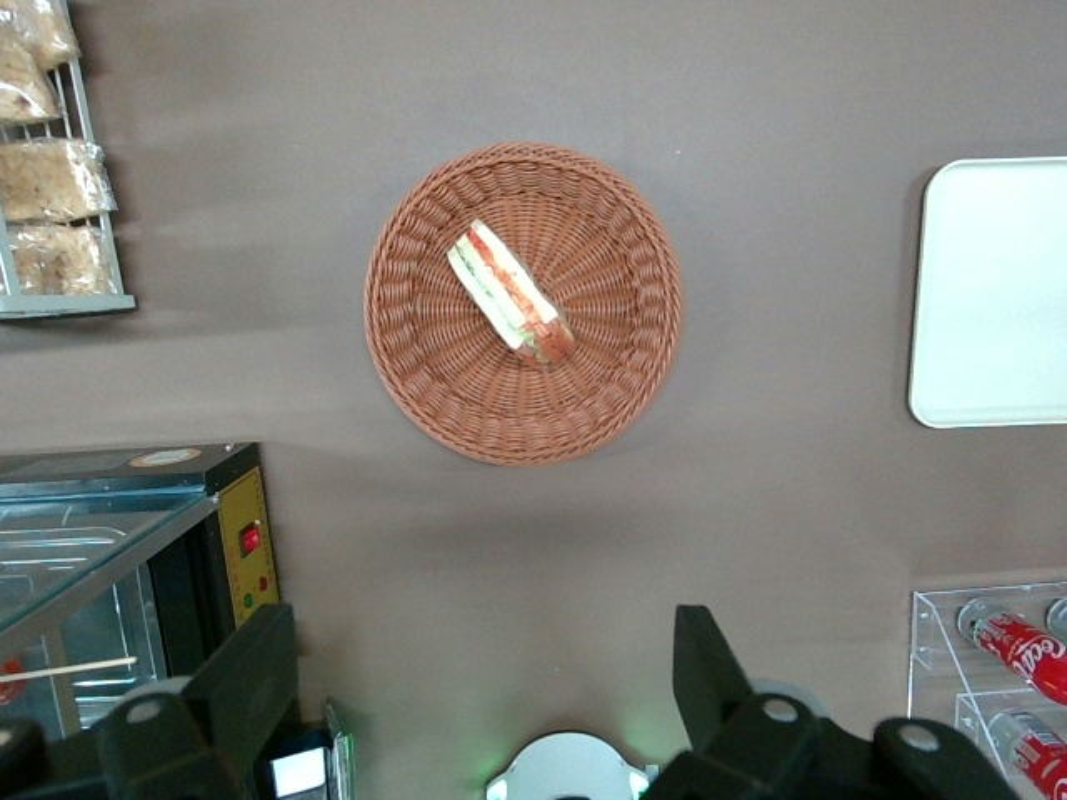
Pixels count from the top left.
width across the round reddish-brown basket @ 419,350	292 mm
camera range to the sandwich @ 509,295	545 mm
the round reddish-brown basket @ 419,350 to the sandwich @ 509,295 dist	138 mm
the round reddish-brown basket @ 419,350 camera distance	640 mm
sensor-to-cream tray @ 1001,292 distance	647 mm
